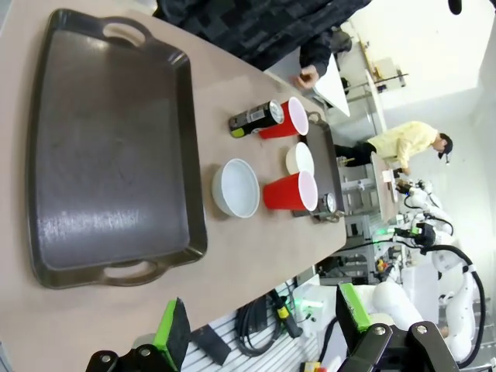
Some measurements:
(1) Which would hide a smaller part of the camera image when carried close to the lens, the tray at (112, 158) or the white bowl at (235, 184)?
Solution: The white bowl
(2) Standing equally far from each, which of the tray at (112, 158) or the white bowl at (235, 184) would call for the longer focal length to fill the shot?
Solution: The white bowl
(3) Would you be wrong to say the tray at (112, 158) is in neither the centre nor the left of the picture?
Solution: Yes
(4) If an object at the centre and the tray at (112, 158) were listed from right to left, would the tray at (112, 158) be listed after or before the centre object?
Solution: After
